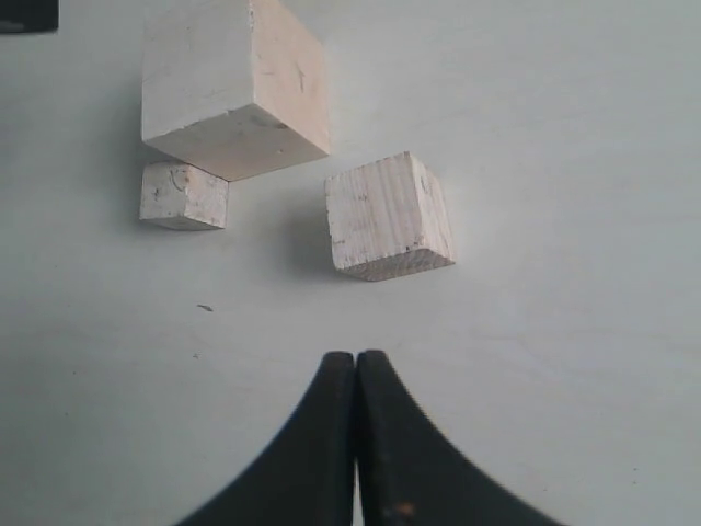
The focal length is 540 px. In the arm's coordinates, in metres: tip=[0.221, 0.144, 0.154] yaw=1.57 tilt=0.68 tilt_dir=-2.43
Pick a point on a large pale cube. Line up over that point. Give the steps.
Large pale cube: at (388, 218)
Going straight down, the gripper lands at: (504, 353)
Error right in the image ≈ -0.045 m
Error up in the image ≈ 0.065 m
Image right, in the arm's axes = (cos(yaw), sin(yaw)) = (cos(1.57), sin(1.57)) = (0.001, 1.000)
Image up, in the arm's axes = (-sin(yaw), cos(yaw)) = (-1.000, 0.001)
Move = error right × image right + error up × image up = -0.045 × (0.001, 1.000) + 0.065 × (-1.000, 0.001) = (-0.065, -0.045) m
Target = tip + move = (0.221, 0.144) + (-0.065, -0.045) = (0.156, 0.099) m
Length of the move = √((-0.065)² + (-0.045)²) = 0.079 m
Lined up to begin with (within 0.02 m)? 0.079 ≥ 0.02, so no
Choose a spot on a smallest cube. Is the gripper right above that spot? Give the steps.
Smallest cube: at (183, 197)
Going straight down, the gripper lands at: (504, 353)
Error right in the image ≈ -0.192 m
Error up in the image ≈ 0.090 m
Image right, in the arm's axes = (cos(yaw), sin(yaw)) = (cos(1.57), sin(1.57)) = (0.001, 1.000)
Image up, in the arm's axes = (-sin(yaw), cos(yaw)) = (-1.000, 0.001)
Move = error right × image right + error up × image up = -0.192 × (0.001, 1.000) + 0.090 × (-1.000, 0.001) = (-0.090, -0.192) m
Target = tip + move = (0.221, 0.144) + (-0.090, -0.192) = (0.131, -0.048) m
Length of the move = √((-0.090)² + (-0.192)²) = 0.212 m
Lined up (within 0.02 m)? 0.212 ≥ 0.02, so no
